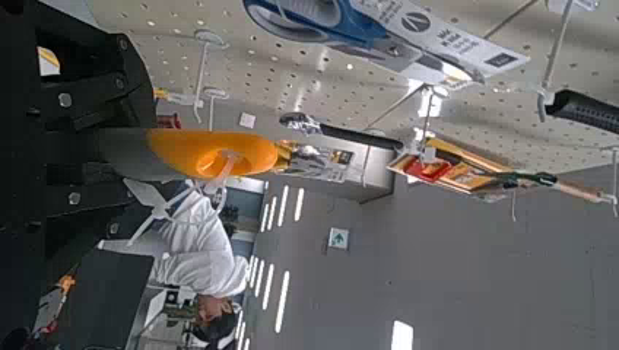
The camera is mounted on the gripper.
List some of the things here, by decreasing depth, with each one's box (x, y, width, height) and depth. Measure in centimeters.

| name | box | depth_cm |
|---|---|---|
| metal pegboard hook | [203, 86, 26, 45] | 51.2 |
| white pegboard | [88, 0, 531, 172] | 41.9 |
| metal pegboard hook | [418, 86, 30, 72] | 40.7 |
| black handled tool | [280, 112, 124, 38] | 34.1 |
| black handled tool | [546, 90, 73, 44] | 24.5 |
| metal pegboard hook | [537, 0, 37, 122] | 23.3 |
| blue scissors | [244, 0, 239, 83] | 19.0 |

